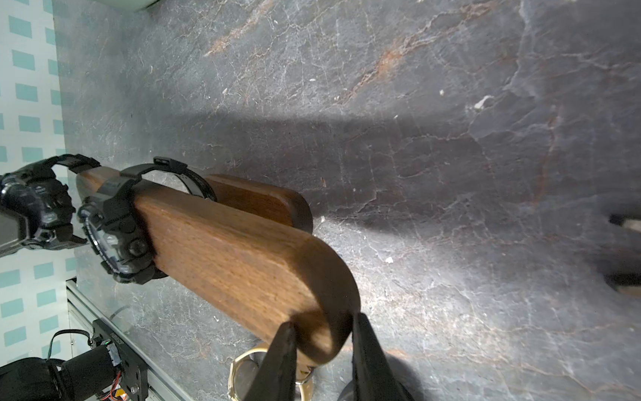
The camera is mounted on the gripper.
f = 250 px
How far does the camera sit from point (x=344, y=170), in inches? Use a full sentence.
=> The distance between the lens and point (x=344, y=170) is 6.8 inches.
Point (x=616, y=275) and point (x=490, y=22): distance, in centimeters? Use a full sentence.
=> The actual distance between point (x=616, y=275) and point (x=490, y=22) is close to 11.8 centimeters.
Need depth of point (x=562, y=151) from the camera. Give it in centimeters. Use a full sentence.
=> Point (x=562, y=151) lies at roughly 11.3 centimeters from the camera.
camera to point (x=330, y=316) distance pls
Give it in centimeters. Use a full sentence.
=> Point (x=330, y=316) sits 8.4 centimeters from the camera.
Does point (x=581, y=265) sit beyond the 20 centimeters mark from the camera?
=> no
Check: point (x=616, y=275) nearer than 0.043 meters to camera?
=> no
